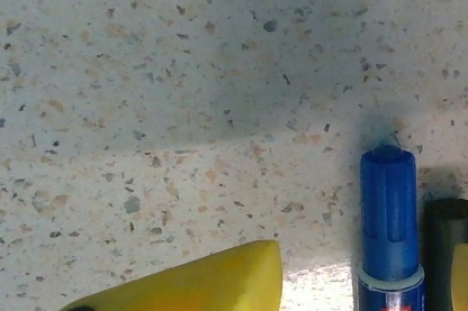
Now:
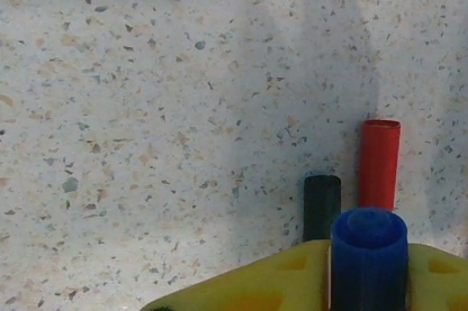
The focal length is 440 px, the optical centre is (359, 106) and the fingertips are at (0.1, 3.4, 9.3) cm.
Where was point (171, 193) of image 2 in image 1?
[247, 218]
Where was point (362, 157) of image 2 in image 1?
out of view
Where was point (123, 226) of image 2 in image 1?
[194, 255]
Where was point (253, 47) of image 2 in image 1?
[341, 24]
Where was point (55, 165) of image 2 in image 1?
[114, 181]
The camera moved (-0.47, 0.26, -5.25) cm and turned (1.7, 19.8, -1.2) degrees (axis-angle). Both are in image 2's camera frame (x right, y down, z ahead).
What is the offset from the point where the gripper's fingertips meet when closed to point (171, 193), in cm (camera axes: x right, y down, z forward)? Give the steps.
Match in image 1: (247, 218)
Lens distortion: small
With the camera's turn undone = (247, 218) rotated by (-1.7, -19.8, 1.2) degrees = (56, 248)
Shift in x = 56 - 171 = -115 px
Pixels from centre = 56 - 359 = -303 px
Depth = (focal length · move right - pixels from centre · move ahead) / shift = (440 · (-0.47) - (-303) · (-5.25)) / (-115) = (-206.8 - 1590.75) / (-115) = -1797.55 / (-115) = 15.6 cm
Right of the camera = (x - centre x) · depth / focal length = (171 - 359) · 15.6 / 440 = -6.7 cm
Down from the camera = (y - centre y) · depth / focal length = (193 - 106) · 15.6 / 440 = 3.1 cm
From the fingertips = (right, down, depth) - fingertips = (-6.7, 3.1, 15.6) - (0.1, 3.4, 9.3) = (-6.8, -0.3, 6.3) cm
If I closed now, would that point be between the fingertips? no
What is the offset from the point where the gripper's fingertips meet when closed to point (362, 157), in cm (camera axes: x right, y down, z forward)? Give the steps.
Match in image 1: out of view, so can't triangulate
Depth ≈ 18.1 cm
Right of the camera = (x - centre x) · depth / focal length = (362 - 359) · 18.1 / 440 = 0.1 cm
Down from the camera = (y - centre y) · depth / focal length = (157 - 106) · 18.1 / 440 = 2.1 cm
From the fingertips = (right, down, depth) - fingertips = (0.1, 2.1, 18.1) - (0.1, 3.4, 9.3) = (0.0, -1.3, 8.8) cm
If I closed now, would that point be between the fingertips? no
